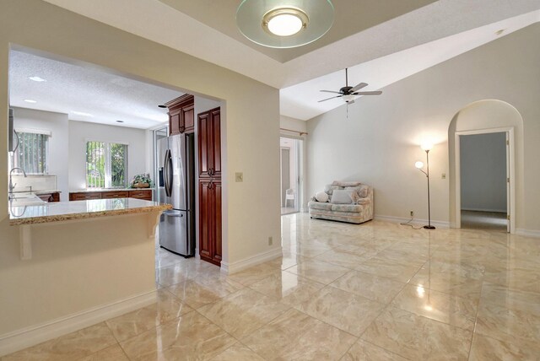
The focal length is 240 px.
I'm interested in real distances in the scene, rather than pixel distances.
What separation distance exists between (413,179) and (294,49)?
4.75 m

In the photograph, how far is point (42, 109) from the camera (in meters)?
5.08

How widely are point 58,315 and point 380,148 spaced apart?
6.72 metres

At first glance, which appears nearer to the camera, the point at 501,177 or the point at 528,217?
the point at 528,217

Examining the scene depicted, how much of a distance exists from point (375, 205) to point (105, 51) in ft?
21.1

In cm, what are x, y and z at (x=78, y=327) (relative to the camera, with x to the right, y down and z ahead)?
(-152, 117, 192)

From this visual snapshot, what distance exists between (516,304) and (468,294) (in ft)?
1.13

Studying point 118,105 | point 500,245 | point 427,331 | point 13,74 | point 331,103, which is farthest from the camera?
point 331,103

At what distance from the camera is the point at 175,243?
12.6 feet

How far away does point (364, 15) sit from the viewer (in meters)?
2.15

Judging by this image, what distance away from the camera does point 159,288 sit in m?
2.64

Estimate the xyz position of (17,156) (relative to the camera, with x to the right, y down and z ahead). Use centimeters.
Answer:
(-522, -50, 499)

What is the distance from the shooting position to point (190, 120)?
3.88 metres

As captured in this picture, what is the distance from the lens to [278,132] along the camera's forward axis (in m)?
3.63

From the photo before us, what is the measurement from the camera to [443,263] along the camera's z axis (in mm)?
3260

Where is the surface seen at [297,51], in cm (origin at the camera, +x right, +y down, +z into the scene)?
(30, -143, 268)

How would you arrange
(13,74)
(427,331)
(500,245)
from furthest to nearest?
(500,245) → (13,74) → (427,331)

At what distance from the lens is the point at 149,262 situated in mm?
2367

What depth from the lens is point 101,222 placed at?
6.85 feet

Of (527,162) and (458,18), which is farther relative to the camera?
(527,162)

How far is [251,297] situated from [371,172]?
5322 mm

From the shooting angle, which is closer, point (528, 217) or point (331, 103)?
point (528, 217)

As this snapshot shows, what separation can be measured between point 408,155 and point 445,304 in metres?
4.49
